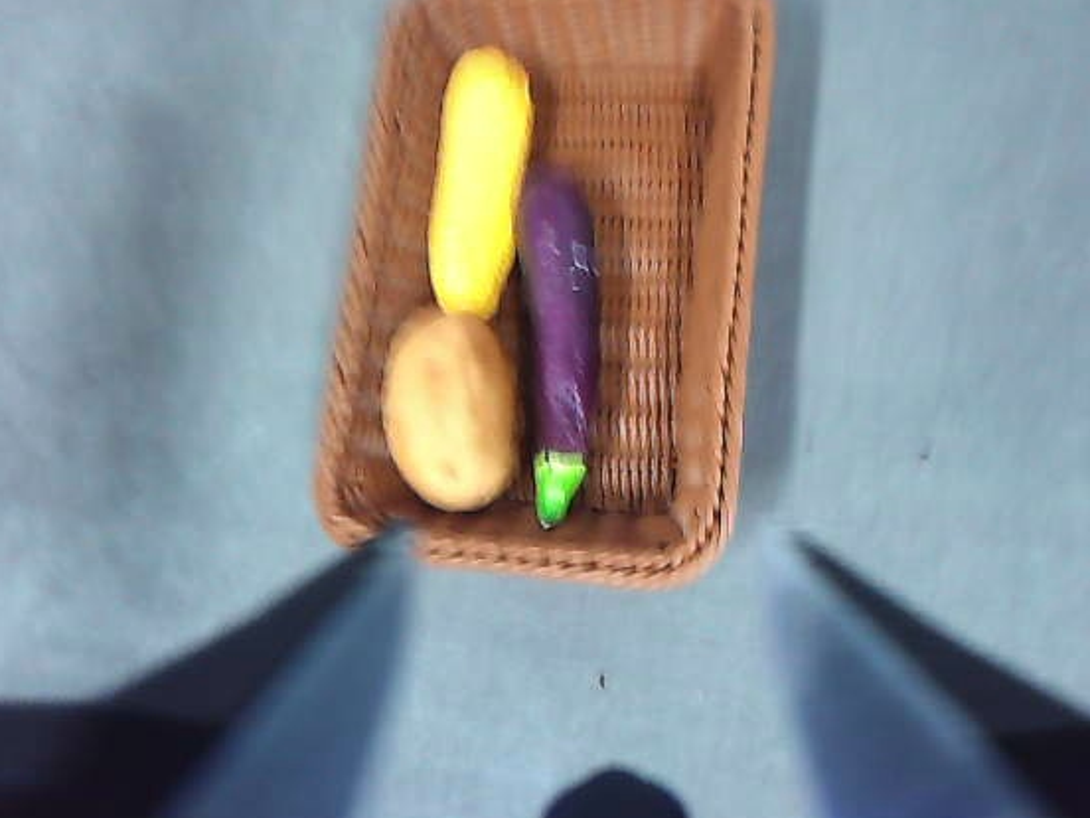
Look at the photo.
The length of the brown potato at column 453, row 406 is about 9.2 cm.
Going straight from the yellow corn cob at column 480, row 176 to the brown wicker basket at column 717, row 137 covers 11.9 cm.
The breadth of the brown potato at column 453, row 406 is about 6.3 cm.
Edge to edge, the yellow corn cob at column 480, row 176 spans 4.4 cm.
